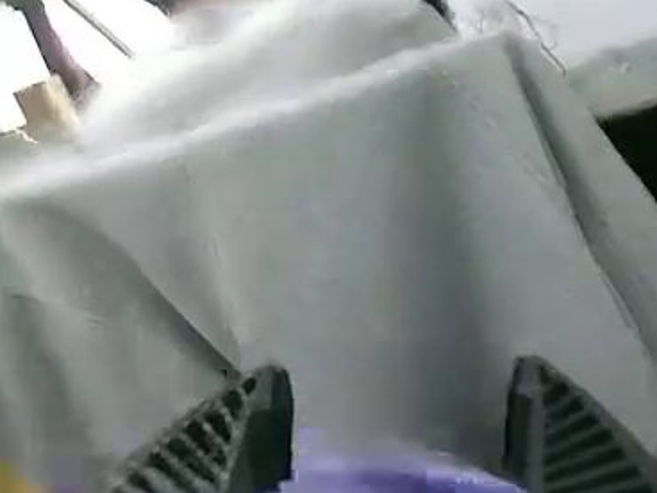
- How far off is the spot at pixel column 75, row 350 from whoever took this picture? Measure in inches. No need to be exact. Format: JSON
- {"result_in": 26}
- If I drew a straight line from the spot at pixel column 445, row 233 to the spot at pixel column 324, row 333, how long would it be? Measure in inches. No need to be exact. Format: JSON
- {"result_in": 4}
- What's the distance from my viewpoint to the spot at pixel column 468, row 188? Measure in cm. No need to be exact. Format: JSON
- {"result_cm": 57}
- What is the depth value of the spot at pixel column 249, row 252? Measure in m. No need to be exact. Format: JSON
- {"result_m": 0.58}
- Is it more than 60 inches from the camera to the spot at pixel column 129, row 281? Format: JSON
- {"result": false}
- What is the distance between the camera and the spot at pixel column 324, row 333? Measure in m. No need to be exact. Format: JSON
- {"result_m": 0.59}
